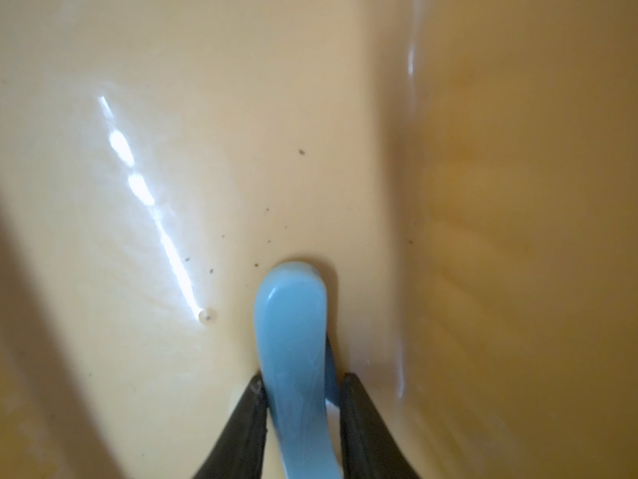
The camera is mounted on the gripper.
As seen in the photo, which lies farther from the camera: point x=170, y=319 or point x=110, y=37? point x=170, y=319
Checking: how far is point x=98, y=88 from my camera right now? about 6.0 centimetres
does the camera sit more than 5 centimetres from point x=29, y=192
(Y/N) Y
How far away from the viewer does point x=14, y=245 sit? about 6.6 centimetres
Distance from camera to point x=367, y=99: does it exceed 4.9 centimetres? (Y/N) Y
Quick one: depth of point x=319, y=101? about 7.1 centimetres
